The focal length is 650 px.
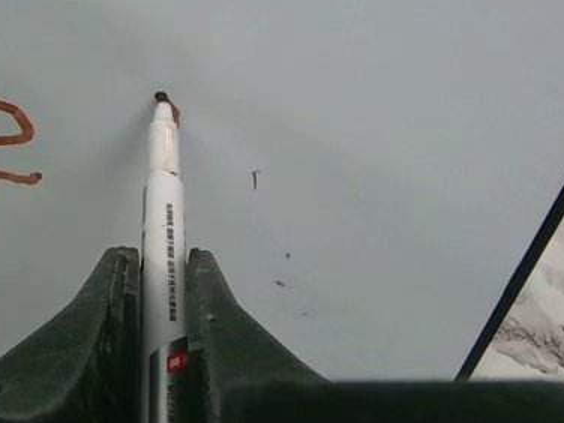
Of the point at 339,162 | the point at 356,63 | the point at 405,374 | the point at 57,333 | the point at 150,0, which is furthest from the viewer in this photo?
the point at 405,374

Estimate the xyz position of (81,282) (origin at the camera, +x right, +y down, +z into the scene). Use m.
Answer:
(-0.070, 0.025, 0.220)

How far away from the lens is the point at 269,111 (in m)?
0.189

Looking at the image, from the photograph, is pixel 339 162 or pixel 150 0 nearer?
pixel 150 0

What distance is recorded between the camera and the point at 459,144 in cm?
20.8

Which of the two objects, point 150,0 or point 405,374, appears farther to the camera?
point 405,374

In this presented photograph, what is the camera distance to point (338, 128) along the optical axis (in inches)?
7.76

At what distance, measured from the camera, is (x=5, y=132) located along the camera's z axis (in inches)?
7.05

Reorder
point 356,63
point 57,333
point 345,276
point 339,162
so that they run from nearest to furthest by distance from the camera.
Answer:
point 57,333 → point 356,63 → point 339,162 → point 345,276

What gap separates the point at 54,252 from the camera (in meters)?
0.210

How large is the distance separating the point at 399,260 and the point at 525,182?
48 mm

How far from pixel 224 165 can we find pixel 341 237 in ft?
0.167

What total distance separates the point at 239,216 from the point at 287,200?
16 millimetres

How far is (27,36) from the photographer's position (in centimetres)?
16.3

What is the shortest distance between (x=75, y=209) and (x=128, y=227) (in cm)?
1.8

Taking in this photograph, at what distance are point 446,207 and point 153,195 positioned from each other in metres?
0.111

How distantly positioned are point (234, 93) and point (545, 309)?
0.816 ft

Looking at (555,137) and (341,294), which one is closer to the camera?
(555,137)

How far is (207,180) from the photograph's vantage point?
7.93 inches

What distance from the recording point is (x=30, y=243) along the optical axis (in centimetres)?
20.6

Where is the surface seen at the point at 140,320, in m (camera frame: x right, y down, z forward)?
(-0.028, 0.021, 0.126)

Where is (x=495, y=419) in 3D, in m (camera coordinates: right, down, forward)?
(0.010, 0.010, 0.034)

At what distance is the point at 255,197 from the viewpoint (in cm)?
20.8
